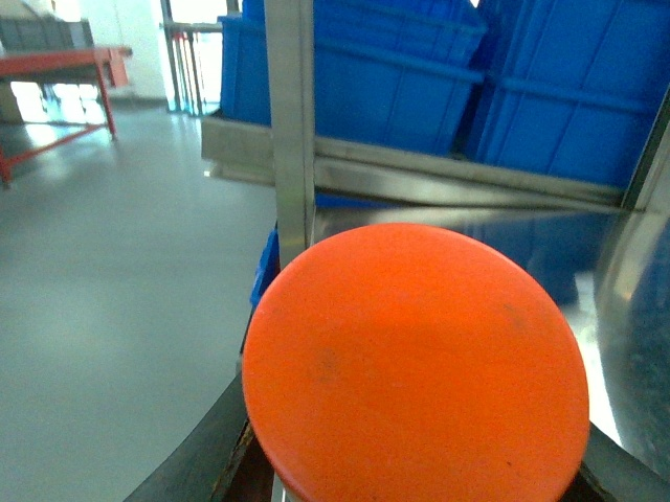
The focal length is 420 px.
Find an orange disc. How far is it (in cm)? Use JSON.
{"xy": [419, 366], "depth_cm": 6.2}
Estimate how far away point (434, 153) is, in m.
0.81
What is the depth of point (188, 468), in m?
0.06
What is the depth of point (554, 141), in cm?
75.2
